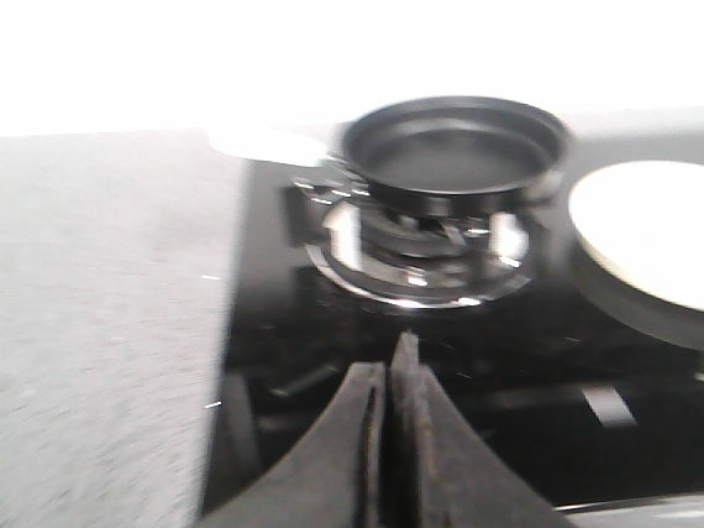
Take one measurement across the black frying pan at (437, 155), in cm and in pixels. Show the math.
True size ≈ 15.0 cm
Edges: (342, 157), (562, 157)
Size in the image = 562 - 342 = 220 px
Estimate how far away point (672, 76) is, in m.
0.726
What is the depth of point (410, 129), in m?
0.484
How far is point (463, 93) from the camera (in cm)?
70.2
